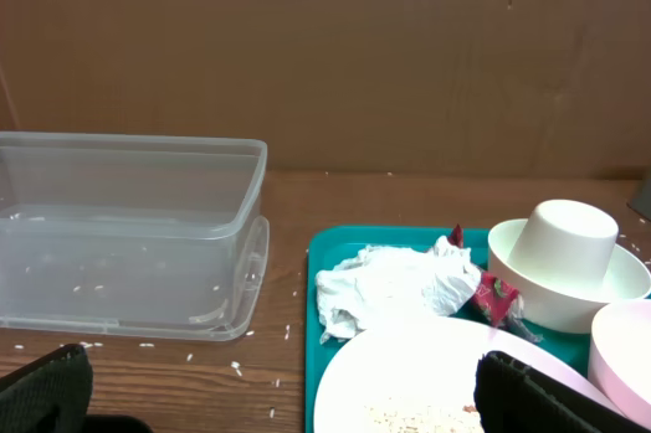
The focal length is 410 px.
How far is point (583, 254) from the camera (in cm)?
30.3
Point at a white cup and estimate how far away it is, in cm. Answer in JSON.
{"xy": [562, 252], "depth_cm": 30.8}
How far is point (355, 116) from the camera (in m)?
0.57
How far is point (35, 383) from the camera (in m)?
0.07
